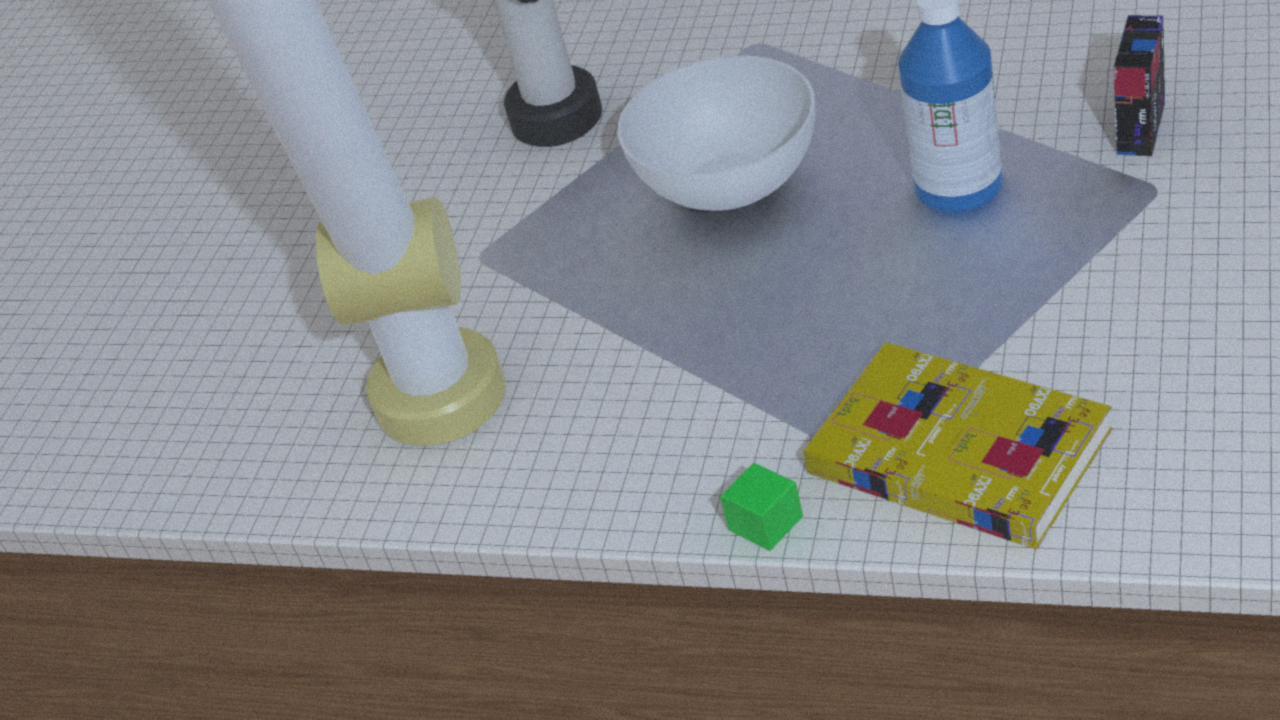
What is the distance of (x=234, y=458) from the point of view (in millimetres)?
1444

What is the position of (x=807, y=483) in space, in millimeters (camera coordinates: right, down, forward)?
(116, 85, 1304)

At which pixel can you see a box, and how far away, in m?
[1139,85], 1.443 m

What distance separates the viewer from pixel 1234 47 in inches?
61.72

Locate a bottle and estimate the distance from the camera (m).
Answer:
[950, 110], 1.419 m

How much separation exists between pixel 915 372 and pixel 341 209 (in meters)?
0.414

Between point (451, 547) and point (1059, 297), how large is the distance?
0.480m

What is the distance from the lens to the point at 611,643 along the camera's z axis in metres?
2.055

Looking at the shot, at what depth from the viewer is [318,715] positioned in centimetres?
206.4

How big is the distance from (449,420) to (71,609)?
1057 millimetres

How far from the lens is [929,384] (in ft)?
4.324

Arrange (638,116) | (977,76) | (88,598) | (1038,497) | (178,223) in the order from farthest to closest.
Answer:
1. (88,598)
2. (178,223)
3. (638,116)
4. (977,76)
5. (1038,497)

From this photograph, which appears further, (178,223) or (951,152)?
(178,223)

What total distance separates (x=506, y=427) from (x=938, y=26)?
43.7 cm

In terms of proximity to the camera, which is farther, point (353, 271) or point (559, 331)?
point (559, 331)

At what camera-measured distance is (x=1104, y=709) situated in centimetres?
186.6

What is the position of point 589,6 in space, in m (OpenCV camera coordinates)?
(-0.049, -0.341, 1.821)

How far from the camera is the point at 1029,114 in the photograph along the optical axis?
1557 millimetres

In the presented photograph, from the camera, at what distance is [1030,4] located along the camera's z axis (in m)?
1.673
